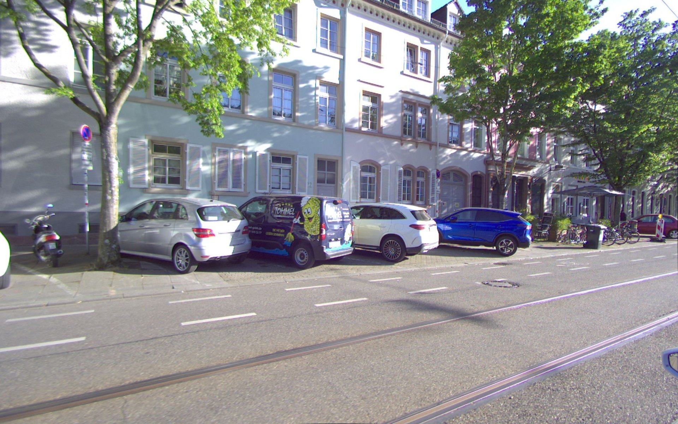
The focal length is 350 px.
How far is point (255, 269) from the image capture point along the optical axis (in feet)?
27.4

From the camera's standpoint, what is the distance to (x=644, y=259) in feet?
36.7

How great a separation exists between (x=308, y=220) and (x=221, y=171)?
6.13m

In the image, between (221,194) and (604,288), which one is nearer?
(604,288)

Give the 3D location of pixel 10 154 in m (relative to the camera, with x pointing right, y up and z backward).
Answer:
(-9.58, 1.65, -10.06)

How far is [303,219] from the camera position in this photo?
8.70 meters

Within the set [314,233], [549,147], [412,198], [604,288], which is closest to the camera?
[604,288]

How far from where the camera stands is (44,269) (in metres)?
7.36

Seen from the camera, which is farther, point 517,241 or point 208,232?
point 517,241

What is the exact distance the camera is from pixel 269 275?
7.92 meters

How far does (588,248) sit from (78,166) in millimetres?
19467

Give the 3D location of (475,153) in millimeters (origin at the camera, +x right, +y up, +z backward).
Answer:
(8079, 3520, -21029)

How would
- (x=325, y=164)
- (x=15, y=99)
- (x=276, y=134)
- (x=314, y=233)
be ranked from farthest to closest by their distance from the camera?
(x=325, y=164) → (x=276, y=134) → (x=15, y=99) → (x=314, y=233)

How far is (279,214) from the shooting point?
9126 millimetres

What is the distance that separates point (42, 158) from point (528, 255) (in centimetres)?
1607

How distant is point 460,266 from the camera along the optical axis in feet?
31.8

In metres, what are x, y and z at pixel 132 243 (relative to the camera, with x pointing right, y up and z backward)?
(-5.07, -0.67, -8.43)

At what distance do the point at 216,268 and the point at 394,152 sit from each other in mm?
11728

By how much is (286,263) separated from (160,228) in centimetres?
307

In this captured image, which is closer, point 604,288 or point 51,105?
point 604,288

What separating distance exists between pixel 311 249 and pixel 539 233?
17.3m

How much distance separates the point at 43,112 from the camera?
34.1 ft

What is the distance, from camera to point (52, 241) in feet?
24.8
